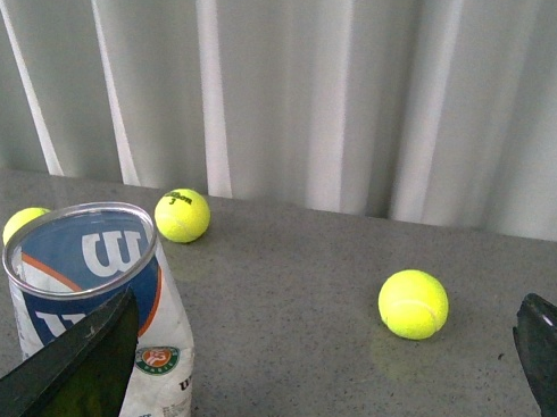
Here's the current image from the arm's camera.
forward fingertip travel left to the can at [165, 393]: 4 in.
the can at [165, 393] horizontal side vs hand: Left.
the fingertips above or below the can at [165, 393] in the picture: Above.
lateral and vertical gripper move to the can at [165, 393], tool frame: 3 in to the left / 6 in down.
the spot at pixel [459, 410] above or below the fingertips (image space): Below.
